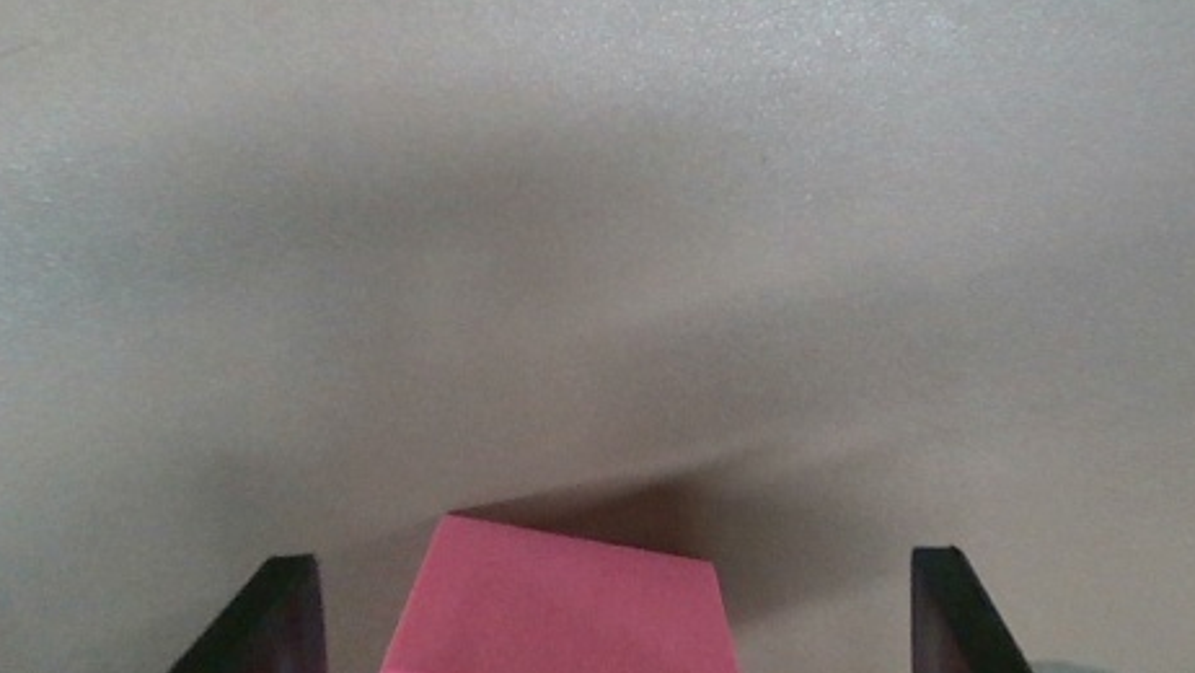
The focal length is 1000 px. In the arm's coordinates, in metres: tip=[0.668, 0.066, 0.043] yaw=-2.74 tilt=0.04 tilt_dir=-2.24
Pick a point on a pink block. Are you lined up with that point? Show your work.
Pink block: at (562, 671)
Going straight down, the gripper lands at: (625, 461)
Gap right in the picture ~ -0.009 m
Gap up in the picture ~ -0.016 m
Picture right, in the arm's axes = (cos(yaw), sin(yaw)) = (cos(-2.74), sin(-2.74)) = (-0.920, -0.391)
Picture up, in the arm's axes = (-sin(yaw), cos(yaw)) = (0.391, -0.920)
Move = gap right * picture right + gap up * picture up = -0.009 * (-0.920, -0.391) + (-0.016) * (0.391, -0.920) = (0.002, 0.018) m
Target = tip + move = (0.668, 0.066) + (0.002, 0.018) = (0.670, 0.084) m
Length of the move = sqrt(0.002**2 + 0.018**2) = 0.018 m
Lined up (within 0.02 m)? 0.018 < 0.02, so yes
